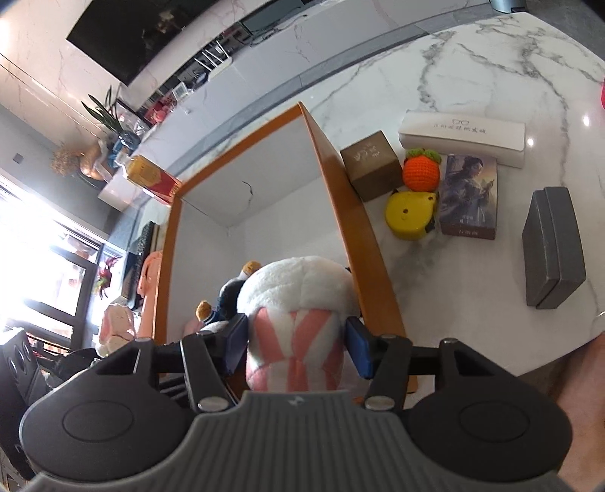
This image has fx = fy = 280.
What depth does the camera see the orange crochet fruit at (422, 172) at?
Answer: 25.9 cm, roughly.
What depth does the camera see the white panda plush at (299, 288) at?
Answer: 13.1 cm, roughly.
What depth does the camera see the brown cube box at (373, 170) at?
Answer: 28.5 cm, roughly.
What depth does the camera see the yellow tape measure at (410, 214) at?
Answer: 26.7 cm, roughly.
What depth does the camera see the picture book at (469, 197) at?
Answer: 23.1 cm, roughly.
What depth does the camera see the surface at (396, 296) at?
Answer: 26.1 cm, roughly.
